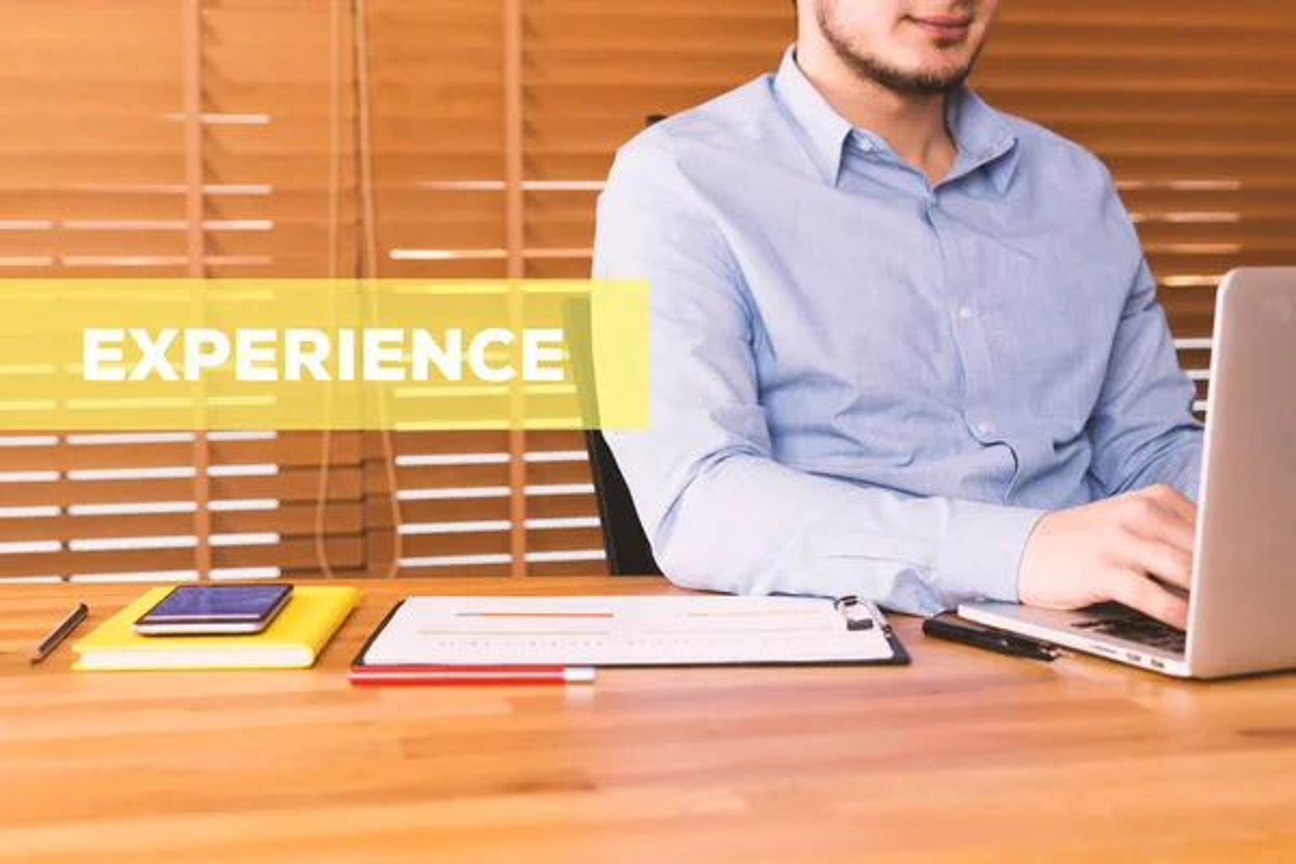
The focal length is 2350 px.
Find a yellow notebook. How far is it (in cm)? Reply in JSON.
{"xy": [221, 649], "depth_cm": 132.0}
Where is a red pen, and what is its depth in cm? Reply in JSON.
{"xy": [471, 675], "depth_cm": 128.3}
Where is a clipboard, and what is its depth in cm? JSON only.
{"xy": [629, 631], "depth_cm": 138.1}
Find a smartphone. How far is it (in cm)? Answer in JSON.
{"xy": [214, 610], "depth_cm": 136.7}
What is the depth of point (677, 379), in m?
1.696
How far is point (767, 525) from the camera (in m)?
1.553
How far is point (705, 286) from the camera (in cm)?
176.2
